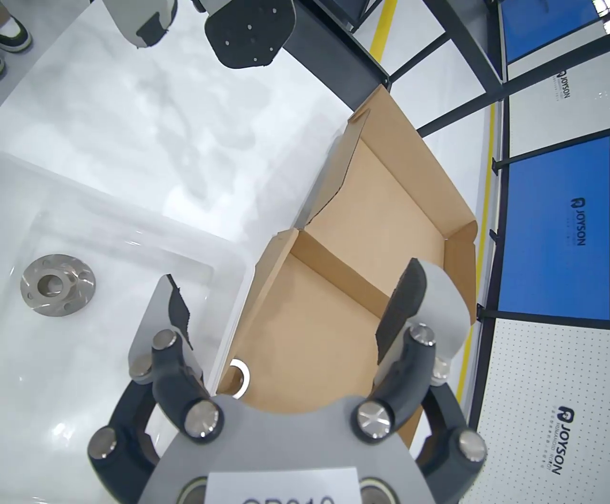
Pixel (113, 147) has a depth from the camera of 8.6 inches.
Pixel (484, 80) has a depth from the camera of 14.1 inches.
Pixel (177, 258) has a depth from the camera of 9.6 inches.
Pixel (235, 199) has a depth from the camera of 10.9 inches.
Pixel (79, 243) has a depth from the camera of 8.0 inches.
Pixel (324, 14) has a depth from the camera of 17.4 inches.
